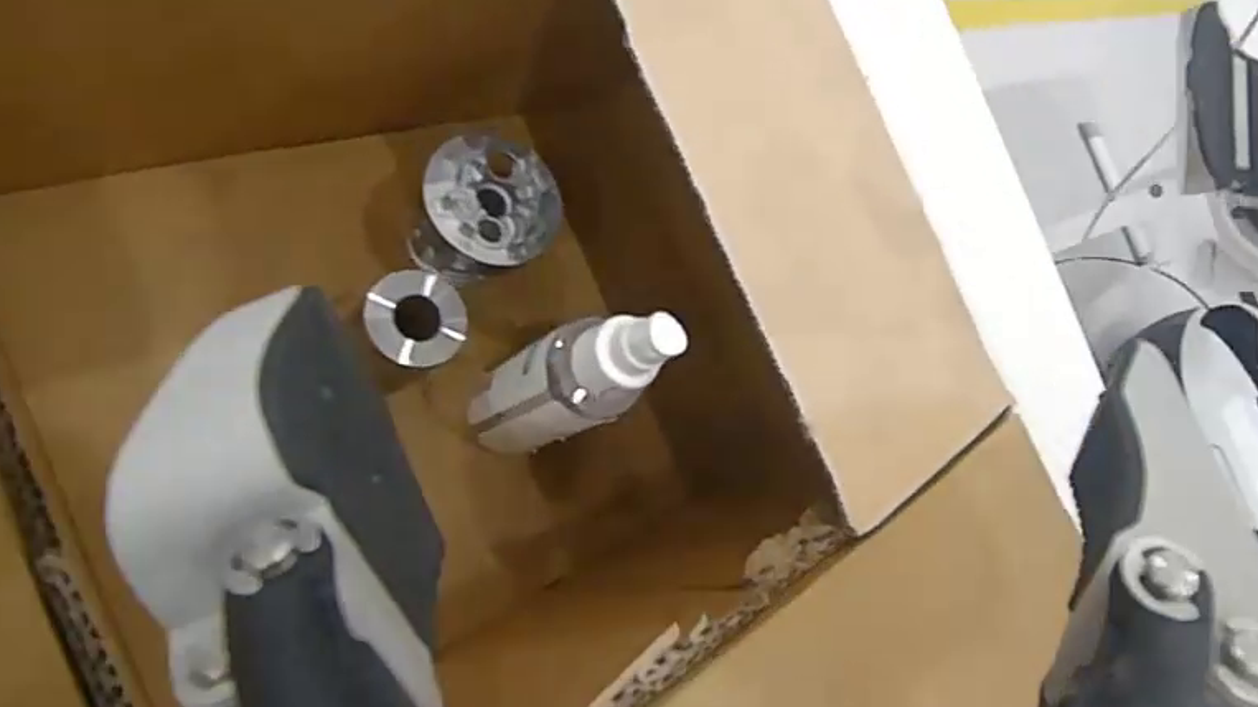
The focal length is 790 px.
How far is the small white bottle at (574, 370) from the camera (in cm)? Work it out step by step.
Physical span: about 3.8 cm
Endpoints: (558, 328), (596, 427)
Apparent span = sqrt((596 - 558)^2 + (427 - 328)^2) = 106 px
Depth = focal length * physical span / apparent span = 790 * 3.8 / 106 = 28.3 cm
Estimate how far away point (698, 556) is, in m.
0.292
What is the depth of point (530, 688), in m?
0.230
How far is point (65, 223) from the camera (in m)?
0.268
